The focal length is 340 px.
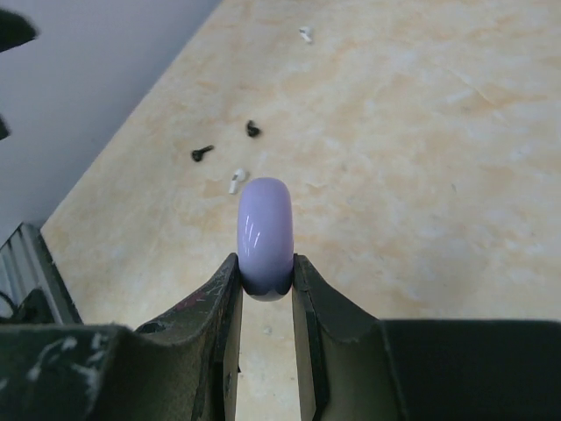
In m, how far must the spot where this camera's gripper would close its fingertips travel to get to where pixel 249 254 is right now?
0.031

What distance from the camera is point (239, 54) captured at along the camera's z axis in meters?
0.550

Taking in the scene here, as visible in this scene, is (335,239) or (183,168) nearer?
(335,239)

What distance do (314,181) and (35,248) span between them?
53.8cm

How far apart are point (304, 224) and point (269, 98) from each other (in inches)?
8.08

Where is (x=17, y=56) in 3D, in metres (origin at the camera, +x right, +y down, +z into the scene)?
(-0.432, -0.257, 0.557)

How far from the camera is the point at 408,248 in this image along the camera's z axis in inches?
11.24

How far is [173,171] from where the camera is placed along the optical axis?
49.7cm

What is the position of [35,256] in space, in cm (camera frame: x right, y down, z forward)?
(-42.3, 7.5, 58.7)

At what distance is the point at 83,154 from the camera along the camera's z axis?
0.688 meters

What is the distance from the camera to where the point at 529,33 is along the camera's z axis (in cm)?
31.6

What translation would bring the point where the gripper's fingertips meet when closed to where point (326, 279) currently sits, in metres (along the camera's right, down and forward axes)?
(0.045, 0.039, 0.160)

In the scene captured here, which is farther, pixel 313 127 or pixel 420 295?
pixel 313 127

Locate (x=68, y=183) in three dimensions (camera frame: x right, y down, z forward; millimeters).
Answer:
(-431, -60, 694)

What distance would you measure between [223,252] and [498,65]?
33.0 cm

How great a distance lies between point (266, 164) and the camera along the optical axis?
410mm

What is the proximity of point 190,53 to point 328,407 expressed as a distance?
0.688 metres

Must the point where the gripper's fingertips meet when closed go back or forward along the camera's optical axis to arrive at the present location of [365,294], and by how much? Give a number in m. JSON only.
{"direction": "forward", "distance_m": 0.137}

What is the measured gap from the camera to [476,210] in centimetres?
27.2

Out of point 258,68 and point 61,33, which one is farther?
point 61,33

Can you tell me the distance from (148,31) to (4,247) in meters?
0.506

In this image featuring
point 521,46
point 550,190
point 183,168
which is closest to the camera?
point 550,190

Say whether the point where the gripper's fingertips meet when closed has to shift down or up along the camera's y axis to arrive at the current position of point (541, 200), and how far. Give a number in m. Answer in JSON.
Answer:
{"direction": "up", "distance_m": 0.030}

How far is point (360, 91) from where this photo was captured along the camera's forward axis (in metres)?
0.388

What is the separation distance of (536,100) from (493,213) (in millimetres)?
110

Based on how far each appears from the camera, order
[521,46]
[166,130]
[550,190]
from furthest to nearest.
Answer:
[166,130] > [521,46] > [550,190]

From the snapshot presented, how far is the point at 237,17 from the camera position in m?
0.610
